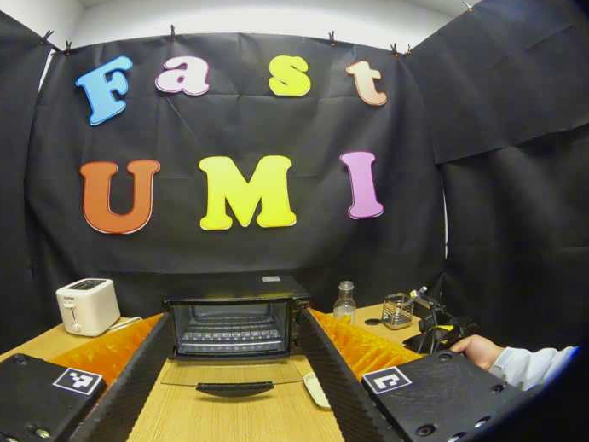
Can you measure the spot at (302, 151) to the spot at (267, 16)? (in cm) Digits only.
99.6

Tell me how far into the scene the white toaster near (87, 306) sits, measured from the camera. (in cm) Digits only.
50.5

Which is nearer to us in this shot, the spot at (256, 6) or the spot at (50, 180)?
spot at (50, 180)

